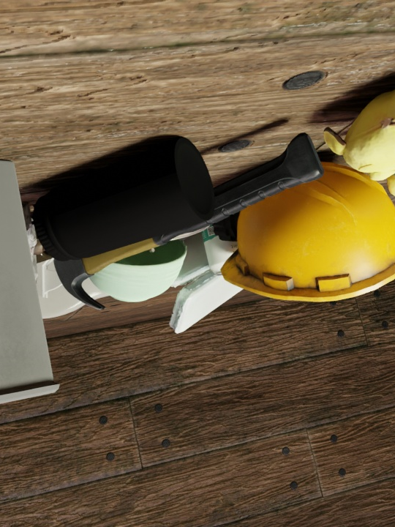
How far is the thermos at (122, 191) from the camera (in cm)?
71.2
